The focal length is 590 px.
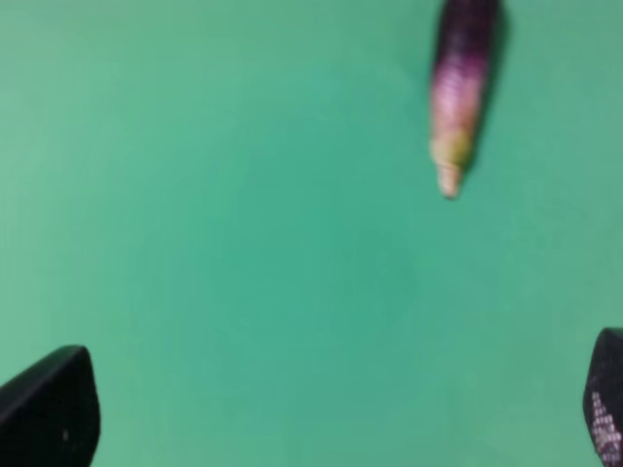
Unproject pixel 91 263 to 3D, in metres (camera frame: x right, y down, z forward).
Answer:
(-0.133, 0.020, 0.363)

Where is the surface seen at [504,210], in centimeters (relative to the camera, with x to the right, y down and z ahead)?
(12.0, -1.2, 36.7)

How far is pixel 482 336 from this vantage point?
1.119 feet

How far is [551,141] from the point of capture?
0.38 meters

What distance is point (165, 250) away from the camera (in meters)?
0.36

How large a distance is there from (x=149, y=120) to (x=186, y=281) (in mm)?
124

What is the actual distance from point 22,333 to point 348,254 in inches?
7.67

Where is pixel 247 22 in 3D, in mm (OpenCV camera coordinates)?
(-46, -153, 441)

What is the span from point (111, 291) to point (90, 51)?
0.19m

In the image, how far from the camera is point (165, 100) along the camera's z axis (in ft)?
1.36

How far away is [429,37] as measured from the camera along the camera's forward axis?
422 mm

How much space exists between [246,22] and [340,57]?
3.06 inches

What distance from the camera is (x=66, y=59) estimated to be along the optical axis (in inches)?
17.17

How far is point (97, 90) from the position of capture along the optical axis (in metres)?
0.42

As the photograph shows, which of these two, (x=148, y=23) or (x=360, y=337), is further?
(x=148, y=23)

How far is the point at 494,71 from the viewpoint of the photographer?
0.41 m

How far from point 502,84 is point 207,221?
0.22 meters

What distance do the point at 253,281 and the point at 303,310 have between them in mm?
35

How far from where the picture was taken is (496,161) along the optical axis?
380 mm
